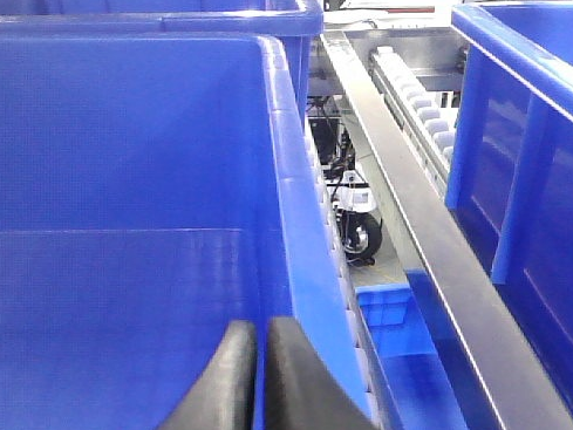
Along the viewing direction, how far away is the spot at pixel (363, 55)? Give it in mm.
around 940 millimeters
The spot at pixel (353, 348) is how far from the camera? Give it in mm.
around 148 millimeters
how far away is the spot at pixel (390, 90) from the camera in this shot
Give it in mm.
around 811 millimeters
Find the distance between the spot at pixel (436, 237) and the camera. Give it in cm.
around 41.4 centimeters
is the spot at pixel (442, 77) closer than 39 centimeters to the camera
no
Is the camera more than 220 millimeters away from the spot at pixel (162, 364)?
yes
